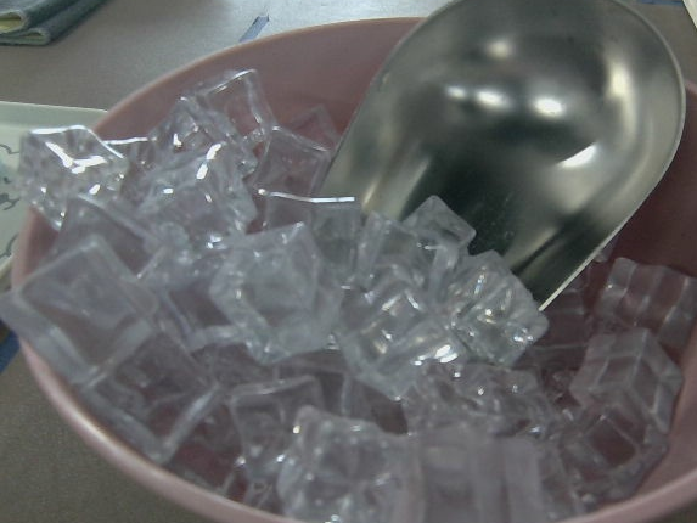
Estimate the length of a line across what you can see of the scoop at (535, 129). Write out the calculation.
Real span ≈ 9.7 cm
Opposite edges: (391, 54), (651, 190)
Span in pixels = √((651 - 391)² + (190 - 54)²) = 293 px
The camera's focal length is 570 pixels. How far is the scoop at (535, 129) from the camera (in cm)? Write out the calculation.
Distance from the camera = focal length · real span / span in pixels = 570 · 9.7 / 293 = 18.9 cm
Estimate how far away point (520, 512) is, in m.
0.11
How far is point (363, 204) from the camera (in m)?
0.20
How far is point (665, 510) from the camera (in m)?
0.09
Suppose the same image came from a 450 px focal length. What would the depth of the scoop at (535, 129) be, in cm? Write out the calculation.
Distance from the camera = focal length · real span / span in pixels = 450 · 9.7 / 293 = 14.9 cm
